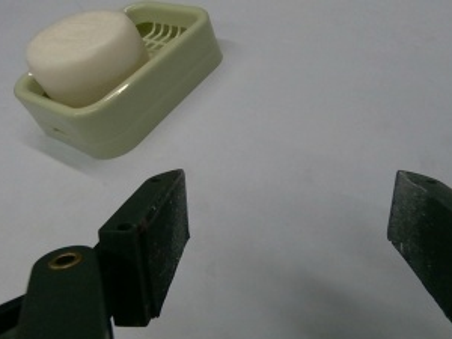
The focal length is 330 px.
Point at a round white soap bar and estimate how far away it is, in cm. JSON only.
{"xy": [88, 51], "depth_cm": 17.6}
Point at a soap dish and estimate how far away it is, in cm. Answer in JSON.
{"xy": [106, 127], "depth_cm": 18.1}
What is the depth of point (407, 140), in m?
0.171
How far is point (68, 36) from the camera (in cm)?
18.6
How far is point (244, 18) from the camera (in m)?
0.275
